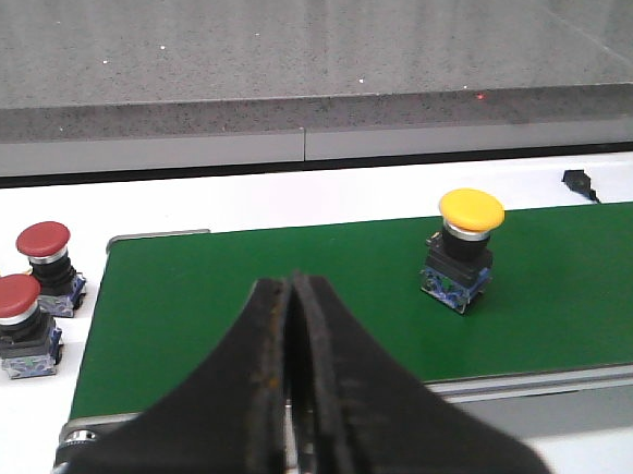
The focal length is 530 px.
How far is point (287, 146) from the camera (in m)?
0.60
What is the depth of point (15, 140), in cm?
56.9
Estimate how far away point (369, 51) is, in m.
0.66
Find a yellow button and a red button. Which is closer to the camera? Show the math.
Yellow button: at (469, 208), depth ≈ 32.8 cm
Red button: at (43, 240), depth ≈ 40.8 cm
Compare the depths: 32.8 < 40.8
Closer to the camera: yellow button
